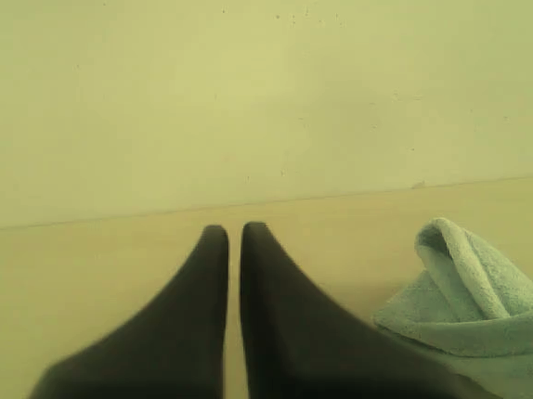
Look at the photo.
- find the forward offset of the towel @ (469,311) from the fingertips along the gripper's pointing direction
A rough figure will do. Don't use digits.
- twenty centimetres
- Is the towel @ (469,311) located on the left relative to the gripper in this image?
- no
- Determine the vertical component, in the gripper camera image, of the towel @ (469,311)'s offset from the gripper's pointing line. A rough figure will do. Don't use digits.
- seventeen centimetres down
